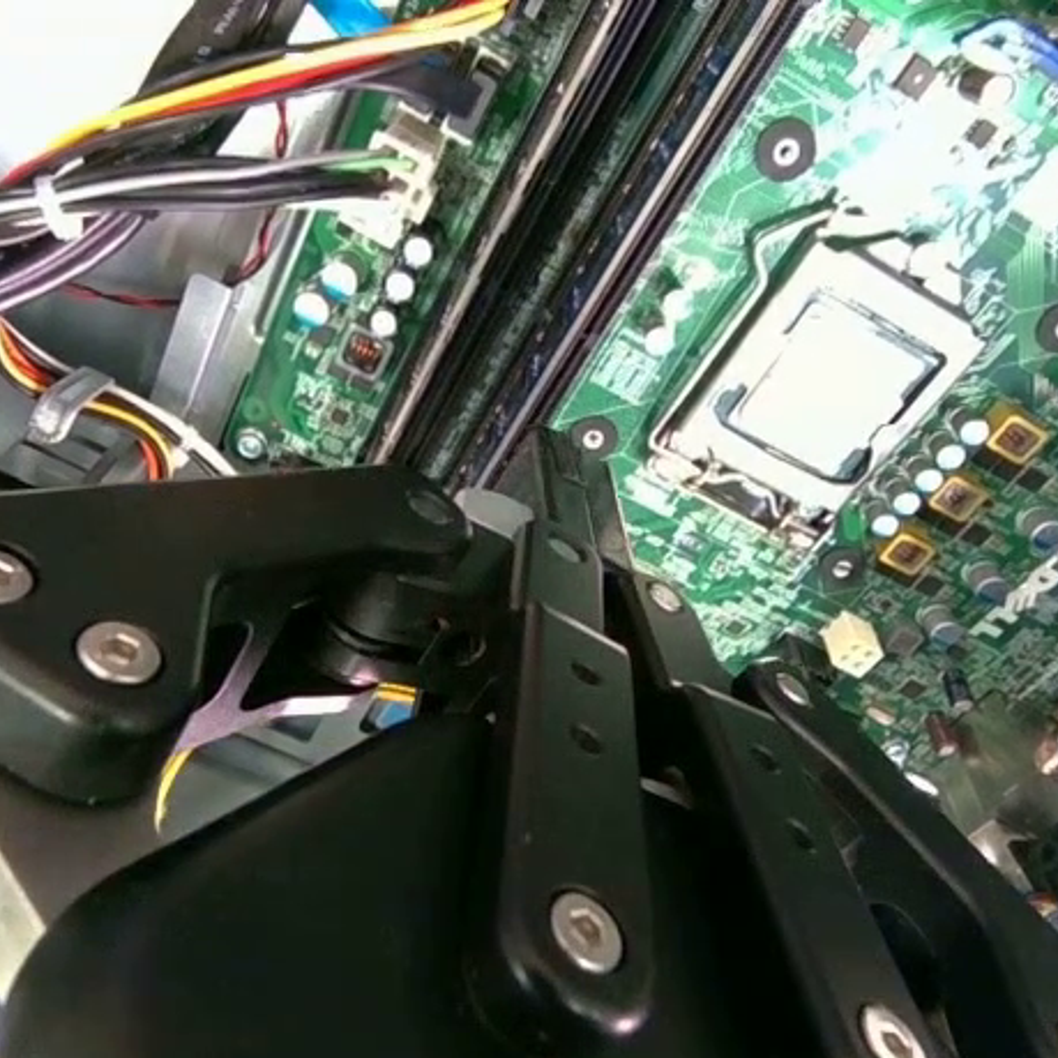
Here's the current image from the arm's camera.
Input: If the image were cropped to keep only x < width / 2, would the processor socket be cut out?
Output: yes
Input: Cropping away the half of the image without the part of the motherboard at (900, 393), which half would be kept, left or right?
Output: right
